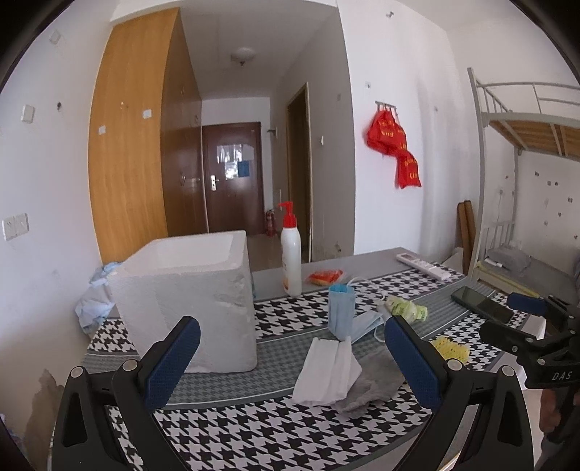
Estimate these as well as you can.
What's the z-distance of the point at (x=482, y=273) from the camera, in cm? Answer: Somewhere near 111.2 cm.
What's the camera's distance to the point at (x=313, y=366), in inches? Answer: The point at (x=313, y=366) sits about 10.7 in away.
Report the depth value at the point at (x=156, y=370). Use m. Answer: The point at (x=156, y=370) sits about 0.065 m away.
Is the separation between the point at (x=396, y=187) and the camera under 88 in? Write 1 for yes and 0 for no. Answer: 1
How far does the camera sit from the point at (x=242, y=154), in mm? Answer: Its depth is about 3516 mm.
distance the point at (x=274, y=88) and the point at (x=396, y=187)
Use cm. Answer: Around 276.8 cm, point to point.
